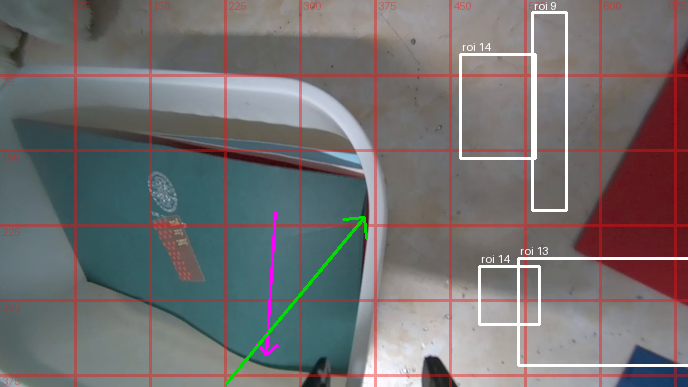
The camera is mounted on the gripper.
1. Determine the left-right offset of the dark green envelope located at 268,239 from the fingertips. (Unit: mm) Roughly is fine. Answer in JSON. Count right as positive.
{"right_mm": -50}
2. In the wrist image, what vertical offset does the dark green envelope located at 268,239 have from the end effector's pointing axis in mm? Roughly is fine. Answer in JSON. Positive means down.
{"down_mm": -25}
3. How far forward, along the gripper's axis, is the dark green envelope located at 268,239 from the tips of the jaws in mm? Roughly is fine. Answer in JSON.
{"value_mm": 48}
